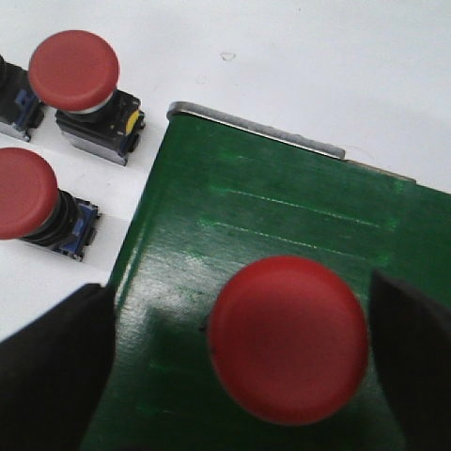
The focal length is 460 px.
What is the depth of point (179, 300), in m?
0.181
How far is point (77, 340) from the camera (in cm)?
9.4
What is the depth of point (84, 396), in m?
0.098
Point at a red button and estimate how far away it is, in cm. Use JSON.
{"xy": [289, 335], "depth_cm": 11.5}
